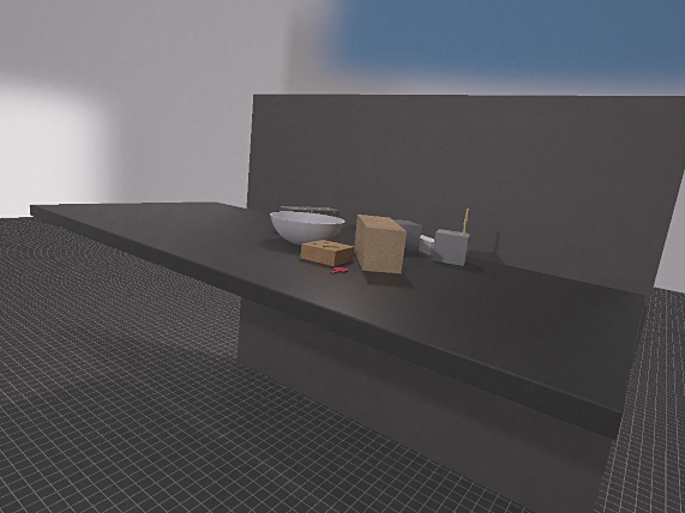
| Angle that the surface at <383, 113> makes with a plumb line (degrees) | 0° |
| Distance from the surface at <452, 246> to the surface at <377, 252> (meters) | 0.23 m |
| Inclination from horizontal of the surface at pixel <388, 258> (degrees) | 90° |
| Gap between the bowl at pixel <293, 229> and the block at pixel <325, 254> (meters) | 0.03 m |
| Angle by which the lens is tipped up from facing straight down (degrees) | 78° |
